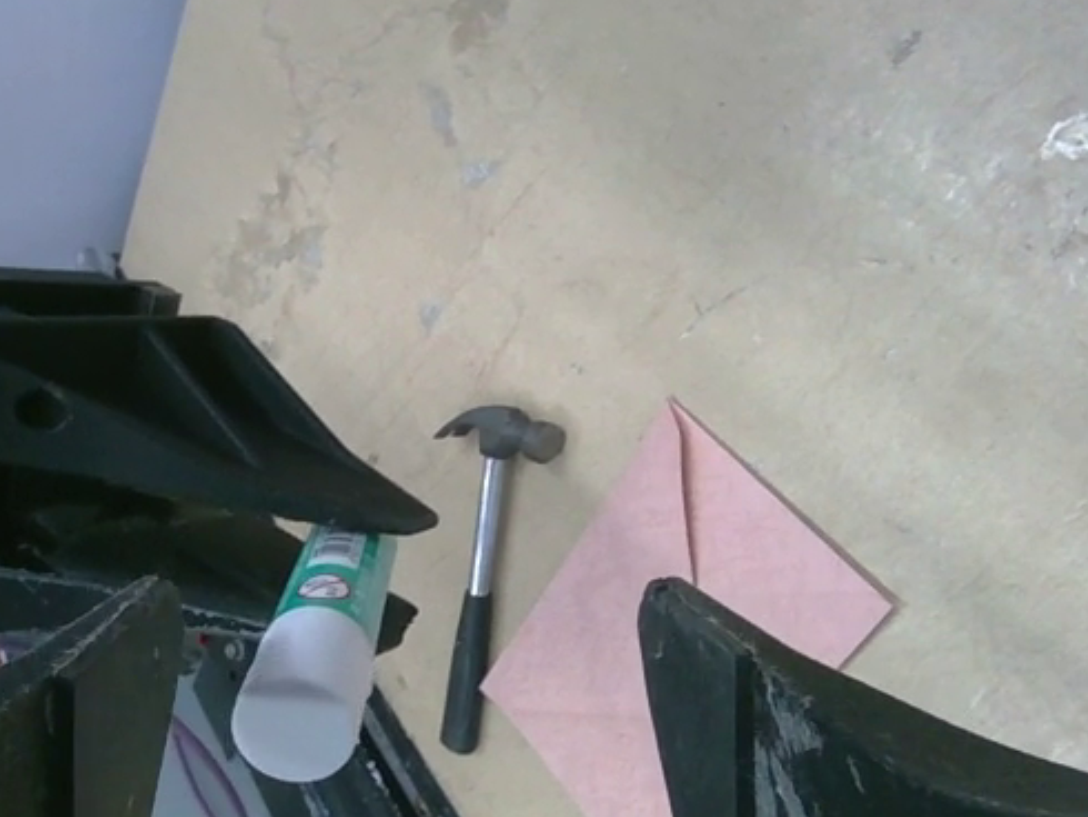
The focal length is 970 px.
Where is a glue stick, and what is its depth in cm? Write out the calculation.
Pixel: (303, 696)
Endpoints: (263, 637), (372, 669)
Size in the image = √((372 − 263)² + (669 − 637)²) = 114 px
Physical size ≈ 2.0 cm
Depth = focal length × physical size / size in the image = 970 × 2.0 / 114 = 17.0 cm
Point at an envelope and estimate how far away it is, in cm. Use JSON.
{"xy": [696, 522], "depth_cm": 35.6}
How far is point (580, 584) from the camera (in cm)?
40.2
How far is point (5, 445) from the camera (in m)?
0.18
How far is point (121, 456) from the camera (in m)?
0.19
